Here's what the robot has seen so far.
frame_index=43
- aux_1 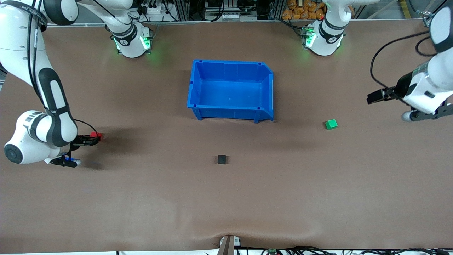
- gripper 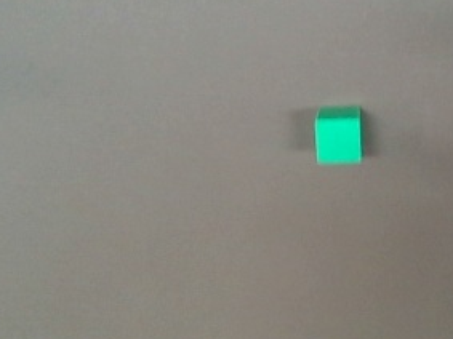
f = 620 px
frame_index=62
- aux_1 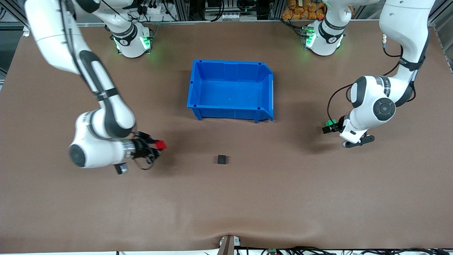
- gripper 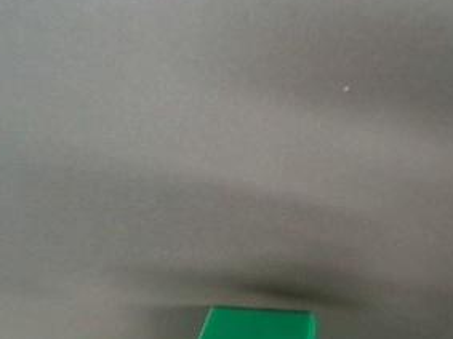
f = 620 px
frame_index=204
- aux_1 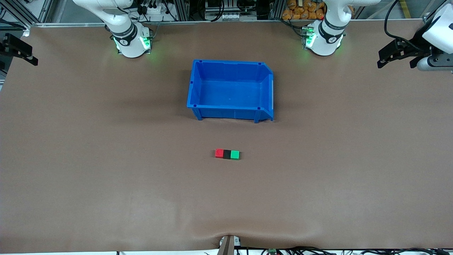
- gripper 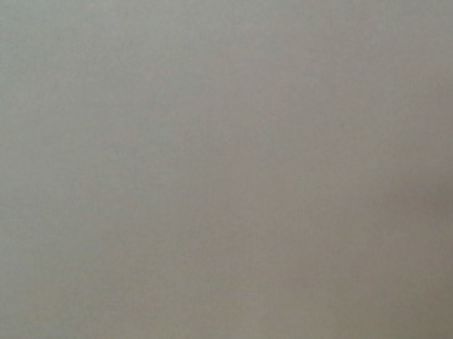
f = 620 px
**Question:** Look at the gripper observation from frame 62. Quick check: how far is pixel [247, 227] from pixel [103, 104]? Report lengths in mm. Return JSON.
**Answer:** {"value_mm": 56}

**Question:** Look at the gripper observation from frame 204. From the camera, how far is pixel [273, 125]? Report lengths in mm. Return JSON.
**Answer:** {"value_mm": 627}

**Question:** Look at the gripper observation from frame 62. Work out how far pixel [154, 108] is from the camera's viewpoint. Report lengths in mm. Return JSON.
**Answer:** {"value_mm": 186}

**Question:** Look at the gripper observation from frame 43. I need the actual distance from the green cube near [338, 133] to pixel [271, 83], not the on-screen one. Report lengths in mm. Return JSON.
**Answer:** {"value_mm": 71}

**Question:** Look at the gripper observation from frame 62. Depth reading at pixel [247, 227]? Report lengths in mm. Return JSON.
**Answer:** {"value_mm": 192}

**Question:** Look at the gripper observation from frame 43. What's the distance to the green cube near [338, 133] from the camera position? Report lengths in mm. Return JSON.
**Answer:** {"value_mm": 485}

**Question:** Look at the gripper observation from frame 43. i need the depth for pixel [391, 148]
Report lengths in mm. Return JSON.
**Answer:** {"value_mm": 506}

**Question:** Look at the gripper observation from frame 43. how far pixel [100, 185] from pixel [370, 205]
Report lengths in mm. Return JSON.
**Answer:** {"value_mm": 240}

